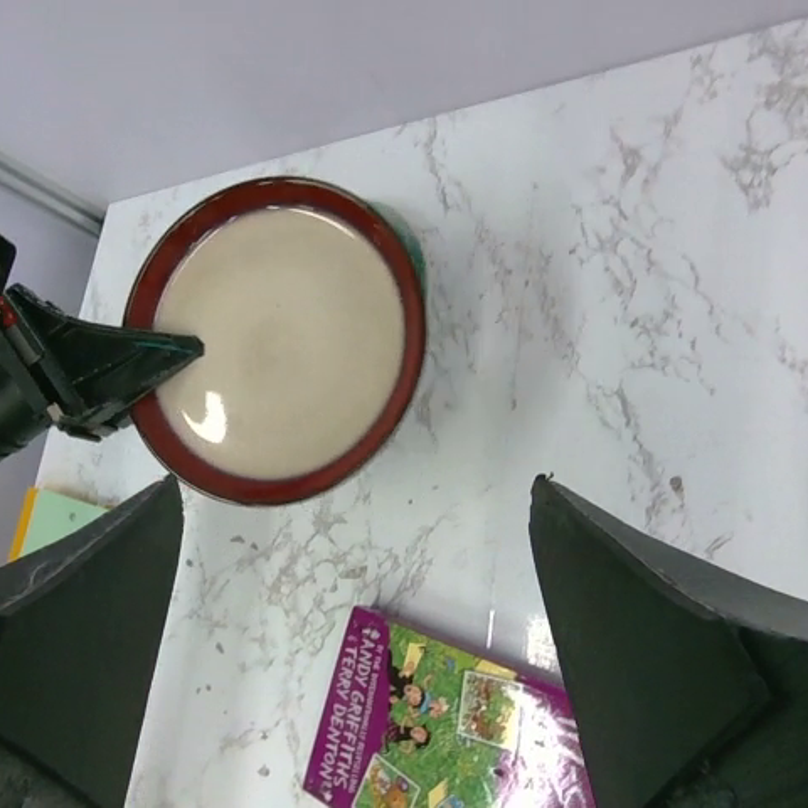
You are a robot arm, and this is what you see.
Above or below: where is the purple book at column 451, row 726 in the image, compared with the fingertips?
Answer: The purple book at column 451, row 726 appears below the fingertips in the image.
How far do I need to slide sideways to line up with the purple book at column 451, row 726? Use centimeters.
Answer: From here, 5.7 cm right.
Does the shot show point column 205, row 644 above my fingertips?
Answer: No.
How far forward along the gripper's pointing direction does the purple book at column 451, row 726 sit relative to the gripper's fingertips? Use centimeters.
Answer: That'd be 3.2 cm.
